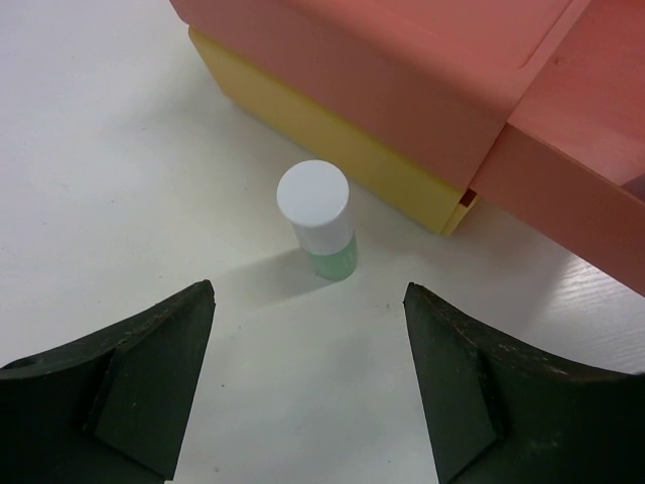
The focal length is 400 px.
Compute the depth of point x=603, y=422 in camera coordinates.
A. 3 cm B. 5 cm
B
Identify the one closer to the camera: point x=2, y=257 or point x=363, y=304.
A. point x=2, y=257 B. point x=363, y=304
B
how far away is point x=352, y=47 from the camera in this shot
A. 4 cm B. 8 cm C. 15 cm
C
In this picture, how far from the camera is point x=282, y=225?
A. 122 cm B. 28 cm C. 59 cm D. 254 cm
B
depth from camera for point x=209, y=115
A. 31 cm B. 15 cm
A
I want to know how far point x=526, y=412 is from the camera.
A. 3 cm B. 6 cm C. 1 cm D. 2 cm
B
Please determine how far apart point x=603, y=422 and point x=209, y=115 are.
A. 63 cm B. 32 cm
B
